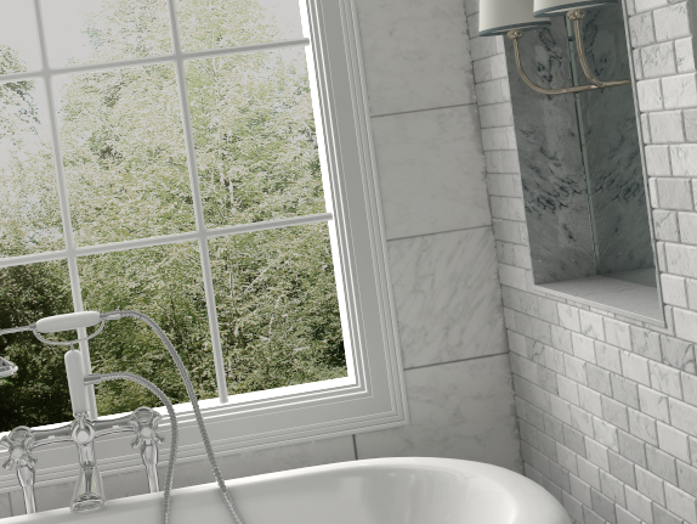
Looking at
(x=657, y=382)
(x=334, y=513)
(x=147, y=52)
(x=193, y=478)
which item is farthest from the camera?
(x=147, y=52)

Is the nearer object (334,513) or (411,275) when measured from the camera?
(334,513)

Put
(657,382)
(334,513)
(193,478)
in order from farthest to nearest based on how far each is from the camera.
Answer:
(193,478), (334,513), (657,382)

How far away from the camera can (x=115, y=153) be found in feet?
26.1

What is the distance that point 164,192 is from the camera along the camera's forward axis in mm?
8075

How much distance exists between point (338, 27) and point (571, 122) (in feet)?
2.34

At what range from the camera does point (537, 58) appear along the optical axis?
2960 millimetres

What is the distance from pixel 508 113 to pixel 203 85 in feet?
17.6

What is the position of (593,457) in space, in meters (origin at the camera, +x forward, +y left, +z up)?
(2.83, -0.61, -0.49)

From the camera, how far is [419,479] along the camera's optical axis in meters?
2.89

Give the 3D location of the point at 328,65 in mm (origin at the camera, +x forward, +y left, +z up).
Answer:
(3117, 58, 574)

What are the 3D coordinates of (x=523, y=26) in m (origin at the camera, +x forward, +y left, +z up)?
(2.68, -0.43, 0.58)

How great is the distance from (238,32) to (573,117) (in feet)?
17.9

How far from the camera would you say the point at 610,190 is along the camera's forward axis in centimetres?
289

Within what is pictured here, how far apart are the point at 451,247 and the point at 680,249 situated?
1.09 meters

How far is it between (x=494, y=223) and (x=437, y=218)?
17cm

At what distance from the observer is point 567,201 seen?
3015 mm

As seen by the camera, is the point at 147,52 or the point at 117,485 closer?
the point at 117,485

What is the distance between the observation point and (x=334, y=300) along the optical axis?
27.7ft

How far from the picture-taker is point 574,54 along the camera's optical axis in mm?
2957

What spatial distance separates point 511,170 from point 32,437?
1.48 meters

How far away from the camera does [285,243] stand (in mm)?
8313

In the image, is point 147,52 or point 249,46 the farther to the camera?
point 147,52
